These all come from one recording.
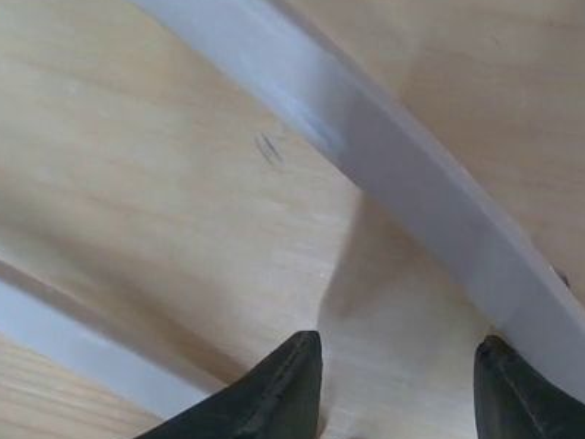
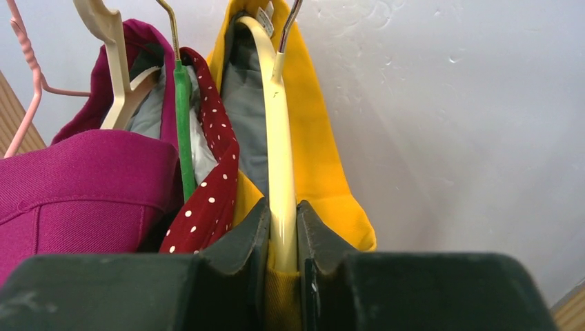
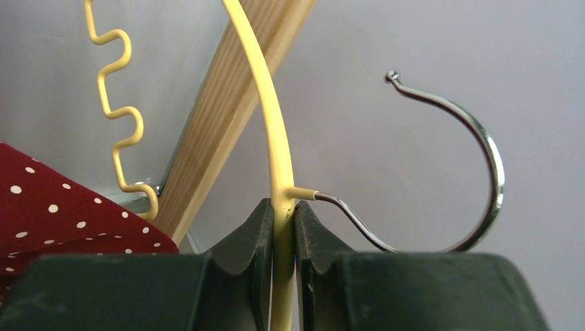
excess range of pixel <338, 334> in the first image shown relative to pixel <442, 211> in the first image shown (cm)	2.8
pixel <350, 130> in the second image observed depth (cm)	35.0
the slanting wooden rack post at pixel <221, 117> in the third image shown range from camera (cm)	22.4
